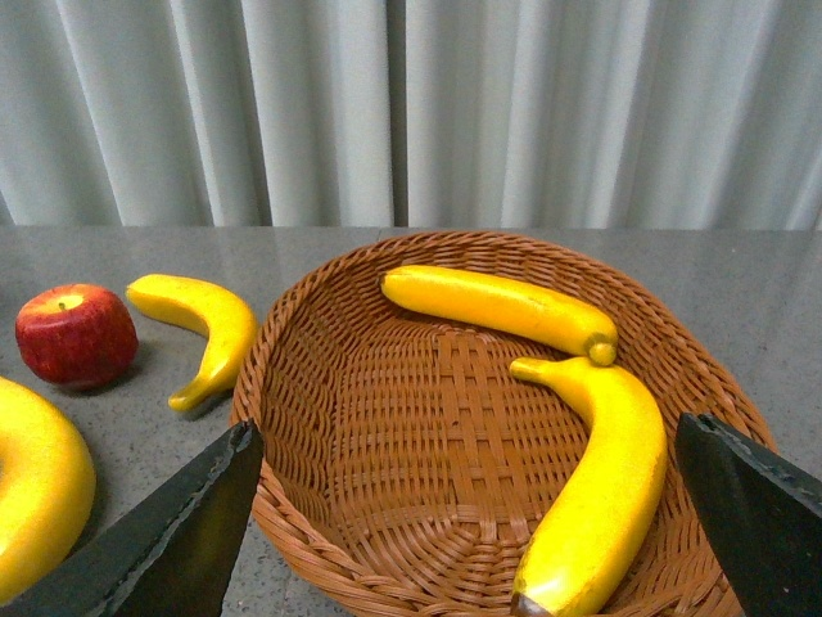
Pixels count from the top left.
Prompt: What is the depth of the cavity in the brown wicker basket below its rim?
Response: ~57 mm

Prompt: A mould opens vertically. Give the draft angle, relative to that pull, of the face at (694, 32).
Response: ~4°

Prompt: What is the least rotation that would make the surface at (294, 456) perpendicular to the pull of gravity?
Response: ~56°

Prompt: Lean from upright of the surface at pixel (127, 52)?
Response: ~2°

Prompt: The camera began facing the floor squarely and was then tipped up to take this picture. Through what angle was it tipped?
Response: ~61°

